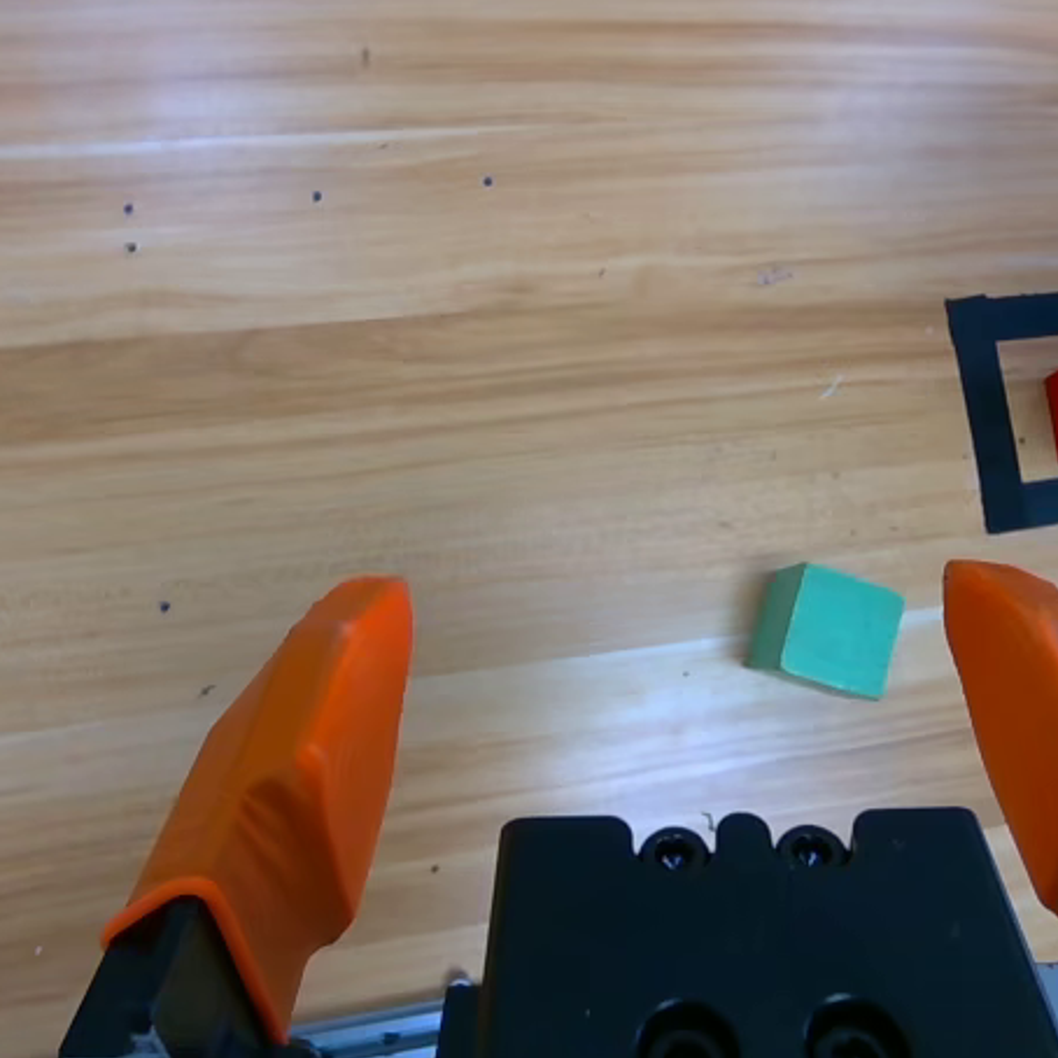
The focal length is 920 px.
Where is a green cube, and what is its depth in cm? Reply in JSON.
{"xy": [823, 630], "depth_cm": 32.6}
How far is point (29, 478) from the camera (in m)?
0.328
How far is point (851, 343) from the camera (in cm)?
38.6
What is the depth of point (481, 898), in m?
0.335
